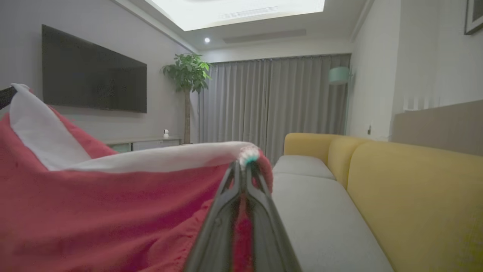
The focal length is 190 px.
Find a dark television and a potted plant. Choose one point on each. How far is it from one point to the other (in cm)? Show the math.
Dark television: pixel (94, 79), depth: about 201.6 cm
Potted plant: pixel (187, 75), depth: about 321.7 cm
Difference in the image plane: about 86.5 cm
Depth difference = 321.7 - 201.6 = 120.1 cm
Straight-line distance = sqrt(difference in the image plane^2 + depth difference^2) = sqrt(86.5^2 + 120.1^2) = 148.0 cm
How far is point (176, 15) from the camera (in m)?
2.78
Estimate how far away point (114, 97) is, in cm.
226.1
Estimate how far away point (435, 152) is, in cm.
62.6
